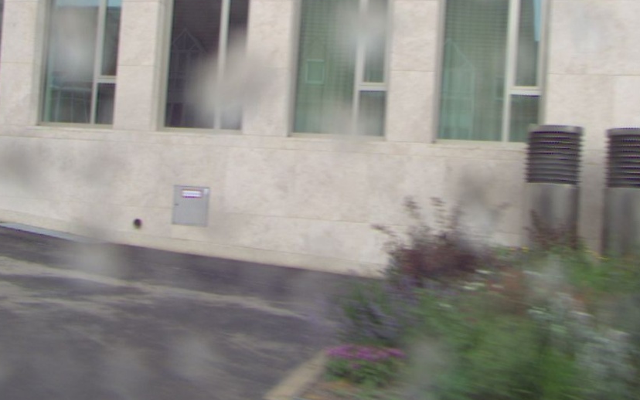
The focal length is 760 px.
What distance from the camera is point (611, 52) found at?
13.2 meters

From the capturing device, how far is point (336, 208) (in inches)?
555

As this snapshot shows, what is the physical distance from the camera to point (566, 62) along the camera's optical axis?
1332 cm

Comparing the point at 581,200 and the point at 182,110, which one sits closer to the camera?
the point at 581,200

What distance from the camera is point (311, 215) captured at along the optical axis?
14218 mm

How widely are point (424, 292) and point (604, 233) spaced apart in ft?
23.8

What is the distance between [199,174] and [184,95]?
5.39 ft

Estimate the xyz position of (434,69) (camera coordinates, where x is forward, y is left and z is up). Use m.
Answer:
(13.79, -2.06, 2.25)

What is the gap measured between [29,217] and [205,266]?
5.03m

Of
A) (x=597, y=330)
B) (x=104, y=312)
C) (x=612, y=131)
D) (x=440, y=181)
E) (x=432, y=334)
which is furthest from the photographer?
(x=104, y=312)

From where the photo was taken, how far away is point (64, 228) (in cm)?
1534

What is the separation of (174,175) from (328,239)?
3.30 m

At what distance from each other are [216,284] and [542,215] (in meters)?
5.25

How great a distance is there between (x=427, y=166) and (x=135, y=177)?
5.74 m

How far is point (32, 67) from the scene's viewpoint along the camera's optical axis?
15629 mm

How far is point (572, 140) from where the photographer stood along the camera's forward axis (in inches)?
478

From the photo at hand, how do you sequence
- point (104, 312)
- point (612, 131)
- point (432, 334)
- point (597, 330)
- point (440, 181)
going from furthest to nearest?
point (104, 312), point (440, 181), point (612, 131), point (432, 334), point (597, 330)

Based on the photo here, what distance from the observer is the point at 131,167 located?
1505cm

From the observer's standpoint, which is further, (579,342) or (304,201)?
(304,201)

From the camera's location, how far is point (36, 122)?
15.8 m

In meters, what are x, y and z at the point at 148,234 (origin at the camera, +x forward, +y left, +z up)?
(14.92, 3.39, -0.66)

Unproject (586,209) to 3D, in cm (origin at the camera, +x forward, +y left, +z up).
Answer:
(1317, -451, -16)

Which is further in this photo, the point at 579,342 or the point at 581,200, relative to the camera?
the point at 581,200
